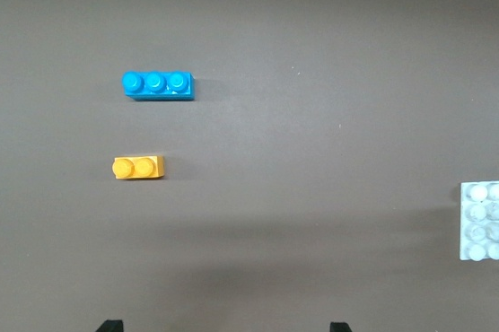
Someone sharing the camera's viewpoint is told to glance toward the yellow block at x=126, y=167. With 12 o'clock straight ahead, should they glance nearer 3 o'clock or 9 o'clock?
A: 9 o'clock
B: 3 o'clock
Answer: A: 9 o'clock
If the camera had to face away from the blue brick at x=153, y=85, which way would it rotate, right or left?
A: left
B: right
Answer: B: right
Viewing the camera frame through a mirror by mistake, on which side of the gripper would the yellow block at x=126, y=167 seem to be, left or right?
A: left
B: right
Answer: B: right
